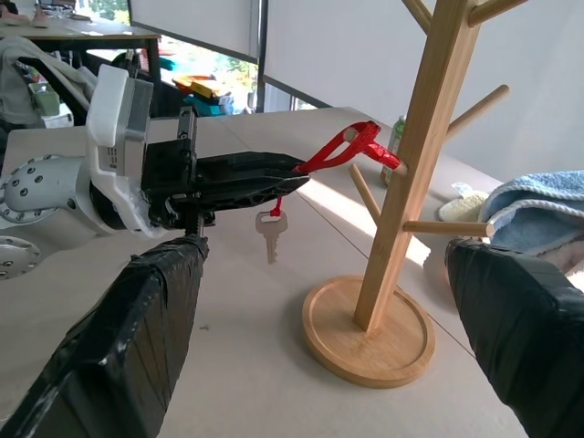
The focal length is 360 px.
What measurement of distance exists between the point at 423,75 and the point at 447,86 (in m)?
0.018

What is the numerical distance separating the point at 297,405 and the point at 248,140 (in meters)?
0.543

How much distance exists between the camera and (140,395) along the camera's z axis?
6.3cm

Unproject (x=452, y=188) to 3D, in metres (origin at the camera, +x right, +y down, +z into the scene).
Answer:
(0.285, -0.053, 0.622)

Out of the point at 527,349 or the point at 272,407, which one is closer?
the point at 527,349

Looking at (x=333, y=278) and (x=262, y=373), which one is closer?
(x=262, y=373)

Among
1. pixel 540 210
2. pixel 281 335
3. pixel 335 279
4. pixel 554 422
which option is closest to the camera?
pixel 554 422

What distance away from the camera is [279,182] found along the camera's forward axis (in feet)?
0.792

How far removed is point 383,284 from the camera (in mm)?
306

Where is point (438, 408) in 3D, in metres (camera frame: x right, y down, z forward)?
(0.120, 0.152, 0.285)

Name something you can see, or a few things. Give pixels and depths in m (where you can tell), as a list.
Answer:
- red keychain (348, 149): 0.221 m
- little silver key (270, 228)

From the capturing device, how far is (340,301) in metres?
0.360

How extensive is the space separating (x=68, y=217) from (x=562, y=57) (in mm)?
804

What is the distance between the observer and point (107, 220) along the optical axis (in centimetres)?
24.9

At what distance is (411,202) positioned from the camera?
0.269 metres

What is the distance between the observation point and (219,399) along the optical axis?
0.905 ft

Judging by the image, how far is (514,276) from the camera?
2.89 inches
